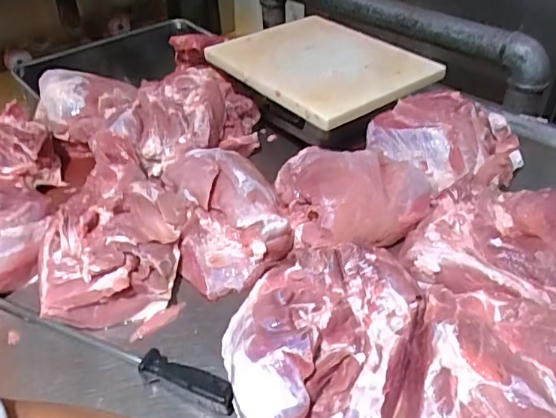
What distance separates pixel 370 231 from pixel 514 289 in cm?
20.1

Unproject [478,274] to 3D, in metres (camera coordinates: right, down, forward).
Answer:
(0.256, 0.084, 0.662)

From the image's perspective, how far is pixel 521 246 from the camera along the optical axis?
675 mm

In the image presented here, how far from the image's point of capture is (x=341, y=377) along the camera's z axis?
565 millimetres

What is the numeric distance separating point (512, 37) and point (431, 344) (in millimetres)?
1368

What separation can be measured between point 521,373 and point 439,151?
377 mm

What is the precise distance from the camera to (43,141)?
2.898 feet

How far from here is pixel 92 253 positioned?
662 millimetres

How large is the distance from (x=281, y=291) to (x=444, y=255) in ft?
0.76

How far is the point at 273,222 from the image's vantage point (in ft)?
2.43

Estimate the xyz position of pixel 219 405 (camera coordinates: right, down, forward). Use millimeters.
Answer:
(-65, 218, 572)

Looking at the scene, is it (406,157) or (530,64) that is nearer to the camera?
(406,157)

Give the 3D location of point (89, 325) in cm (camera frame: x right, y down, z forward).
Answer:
(-24.7, 15.2, 67.6)

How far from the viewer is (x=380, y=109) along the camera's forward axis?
89.5cm

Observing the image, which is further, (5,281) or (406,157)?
(406,157)

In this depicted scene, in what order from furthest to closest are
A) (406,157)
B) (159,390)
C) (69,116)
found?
(69,116), (406,157), (159,390)

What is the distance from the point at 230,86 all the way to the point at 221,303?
0.47 meters

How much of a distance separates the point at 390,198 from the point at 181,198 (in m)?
0.30

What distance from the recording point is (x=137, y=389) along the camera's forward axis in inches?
24.28

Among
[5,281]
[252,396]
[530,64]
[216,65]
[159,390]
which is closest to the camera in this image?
[252,396]

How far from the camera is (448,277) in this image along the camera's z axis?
67.2 centimetres

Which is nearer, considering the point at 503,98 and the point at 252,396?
the point at 252,396

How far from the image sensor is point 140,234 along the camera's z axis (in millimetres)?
712
